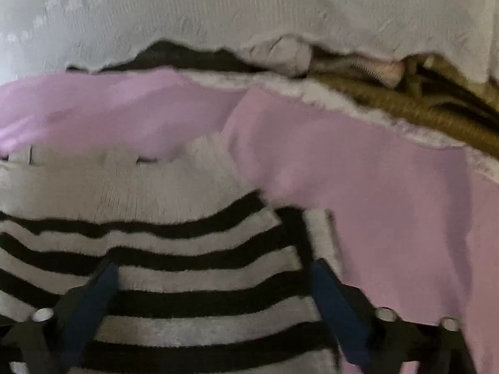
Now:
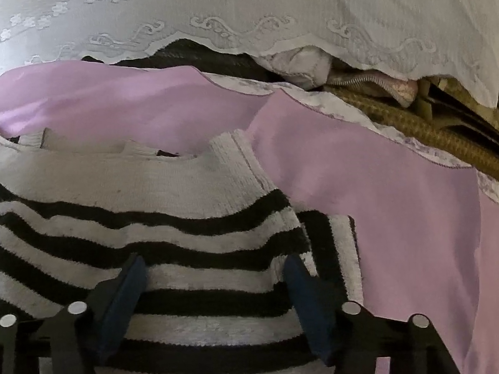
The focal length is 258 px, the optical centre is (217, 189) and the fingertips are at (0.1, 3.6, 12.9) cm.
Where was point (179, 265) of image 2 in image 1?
[154, 270]
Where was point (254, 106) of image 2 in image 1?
[231, 104]
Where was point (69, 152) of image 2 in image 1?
[54, 166]
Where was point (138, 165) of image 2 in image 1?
[117, 174]
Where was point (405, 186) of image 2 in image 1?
[390, 173]
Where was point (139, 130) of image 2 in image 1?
[123, 138]
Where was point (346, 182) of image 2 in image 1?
[328, 174]
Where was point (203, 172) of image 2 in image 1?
[180, 177]
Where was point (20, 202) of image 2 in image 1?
[11, 221]
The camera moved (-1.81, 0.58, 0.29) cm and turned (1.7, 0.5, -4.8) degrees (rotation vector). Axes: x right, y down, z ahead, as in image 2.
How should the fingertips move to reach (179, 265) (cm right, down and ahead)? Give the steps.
Same point in image 1: (154, 270)
Lens distortion: small
Corrected for the turn = (154, 270) rotated by (-1.7, -0.5, 4.8) degrees = (144, 273)
Disparity in x = 144 − 179 = -35 px
Pixels from centre = 144 − 217 = -73 px
Depth = (focal length × move right − pixels from centre × move ahead) ÷ disparity = (258 × (-1.81) − (-73) × 0.29) ÷ (-35) = (-466.98 − (-21.17)) ÷ (-35) = -445.81 ÷ (-35) = 12.7 cm
Right of the camera ≈ -2.0 cm
Down from the camera ≈ 3.9 cm
Offset = (right, down, depth) − fingertips = (-2.0, 3.9, 12.7) − (0.1, 3.6, 12.9) = (-2.1, 0.3, -0.2) cm
If I closed now, would that point be between the fingertips? maybe
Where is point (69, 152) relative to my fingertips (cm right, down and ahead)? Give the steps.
Same point in image 1: (54, 166)
Lens distortion: too large to triangulate
Estimated depth ≈ 20.9 cm
Right of the camera ≈ -13.7 cm
Down from the camera ≈ -3.5 cm
Offset = (right, down, depth) − fingertips = (-13.7, -3.5, 20.9) − (0.1, 3.6, 12.9) = (-13.8, -7.1, 8.0) cm
If I closed now, would that point be between the fingertips? no
